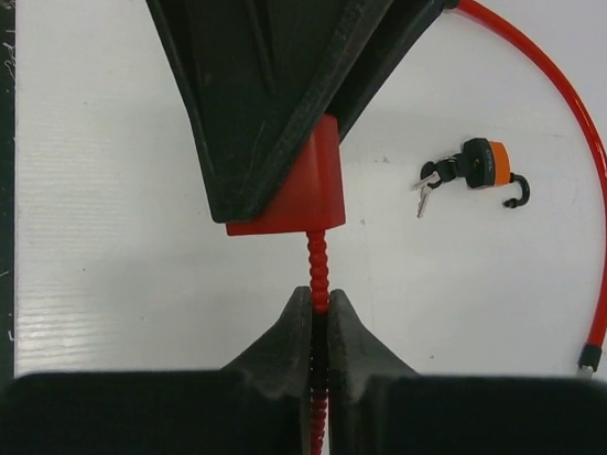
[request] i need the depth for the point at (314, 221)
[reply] Its depth is about 112 millimetres.
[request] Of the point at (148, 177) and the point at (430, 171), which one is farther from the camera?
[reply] It's the point at (430, 171).
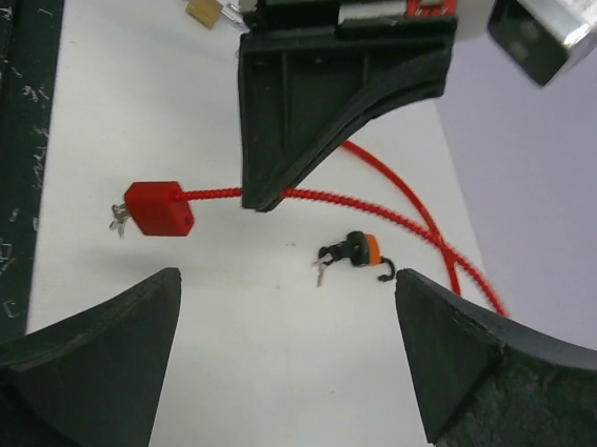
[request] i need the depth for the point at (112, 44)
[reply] Its depth is about 447 millimetres.
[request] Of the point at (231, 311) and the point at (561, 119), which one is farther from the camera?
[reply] It's the point at (561, 119).
